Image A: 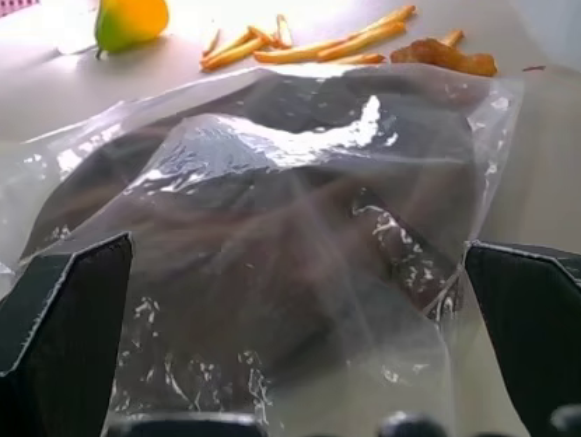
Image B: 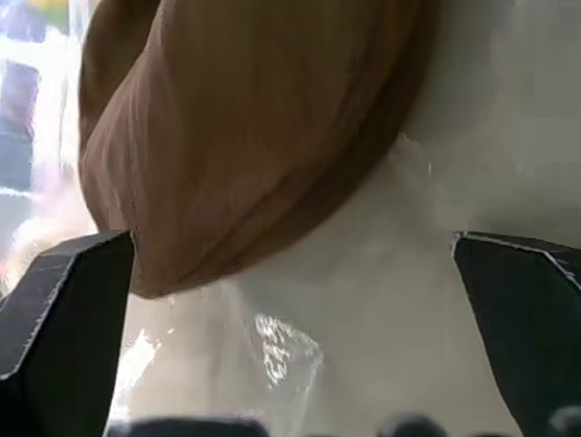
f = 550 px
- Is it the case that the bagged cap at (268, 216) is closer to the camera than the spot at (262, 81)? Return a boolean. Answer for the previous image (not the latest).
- True
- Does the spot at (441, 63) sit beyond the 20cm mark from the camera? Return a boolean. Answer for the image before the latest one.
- True
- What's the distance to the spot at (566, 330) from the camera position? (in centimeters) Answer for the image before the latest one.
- 7.4cm
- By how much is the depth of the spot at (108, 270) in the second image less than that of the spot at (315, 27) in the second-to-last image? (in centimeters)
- 38.2cm
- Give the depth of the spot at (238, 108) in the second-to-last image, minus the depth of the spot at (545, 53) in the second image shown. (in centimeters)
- 18.9cm
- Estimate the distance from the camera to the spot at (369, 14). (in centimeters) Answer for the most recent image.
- 9.2cm
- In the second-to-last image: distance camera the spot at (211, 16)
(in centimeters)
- 54.4cm
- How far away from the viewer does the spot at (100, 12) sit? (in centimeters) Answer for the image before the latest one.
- 49.4cm
